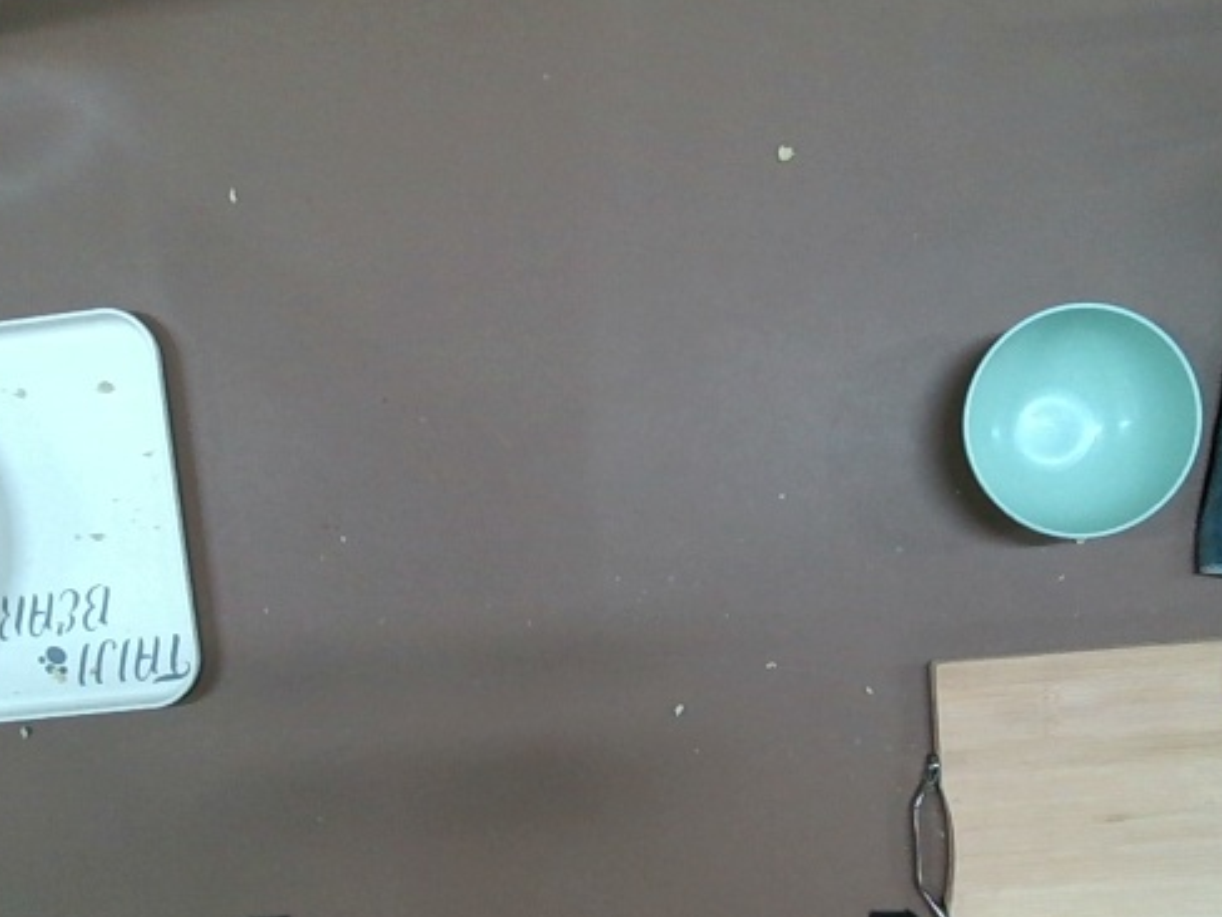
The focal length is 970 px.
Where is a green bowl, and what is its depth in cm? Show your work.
Position in the image: (1080, 424)
Endpoints: (965, 422), (1200, 422)
Size in pixels = 1200 - 965 = 235 px
Real size ≈ 12.9 cm
Depth = focal length * real size / size in pixels = 970 * 12.9 / 235 = 53.2 cm
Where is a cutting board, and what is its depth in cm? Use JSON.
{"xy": [1148, 838], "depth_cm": 60.4}
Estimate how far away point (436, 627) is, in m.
0.641
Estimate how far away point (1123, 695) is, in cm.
59.9
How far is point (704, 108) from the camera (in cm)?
60.5
